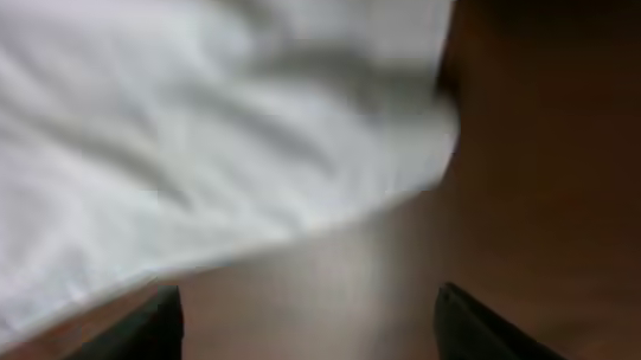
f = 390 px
**Question:** Find the cloth. Give the pixel, then the depth in metres.
**Answer:** <167, 117>, 0.187 m

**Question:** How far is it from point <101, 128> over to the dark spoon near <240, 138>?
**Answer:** I can't tell, because I don't see any dark spoon.

**Question:** Check if point <557, 132> is closer to camera than point <5, 201>. Return a boolean.
**Answer:** True

